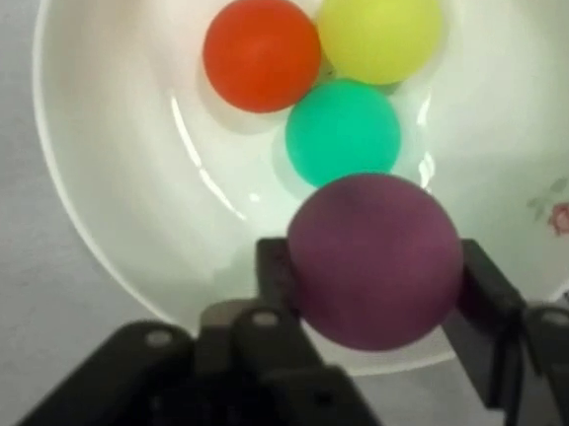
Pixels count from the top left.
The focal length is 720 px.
**For my depth test, please say which of the white bowl at column 533, row 33 and the purple ball at column 374, row 262 is the farther object.**
the white bowl

**Which is nearer to us in this shot, point column 216, row 166 or point column 544, row 319?**
point column 544, row 319

**Of point column 80, row 342 and point column 507, row 380, which sits deeper in the scene?**
point column 80, row 342

**Give me the depth of point column 203, row 93.**
0.262 meters

**Can you tell if point column 50, row 218 is more than 0.4 meters away from the camera? Reply YES or NO.**
NO

**Need depth of point column 445, row 150 from the camera.**
0.270 meters

**how far apart the white bowl at column 533, row 33 and the purple ball at column 374, row 262**
0.133 meters

